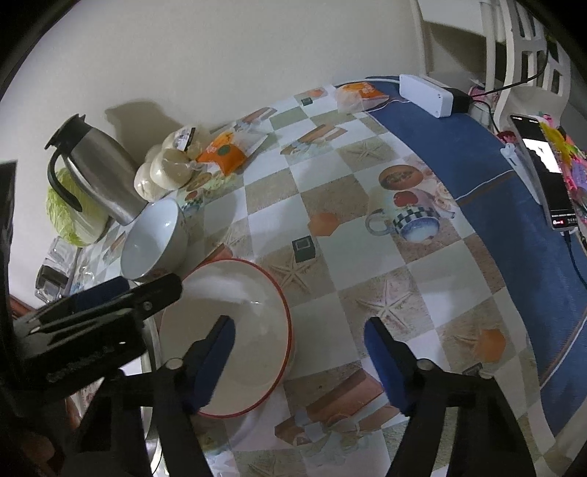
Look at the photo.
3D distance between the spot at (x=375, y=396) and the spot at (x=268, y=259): 6 in
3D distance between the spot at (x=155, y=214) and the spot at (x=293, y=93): 15 in
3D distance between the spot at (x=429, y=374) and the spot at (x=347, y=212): 7 in
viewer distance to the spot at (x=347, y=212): 9 in
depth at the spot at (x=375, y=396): 6 in
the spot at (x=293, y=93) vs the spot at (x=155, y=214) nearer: The spot at (x=155, y=214)
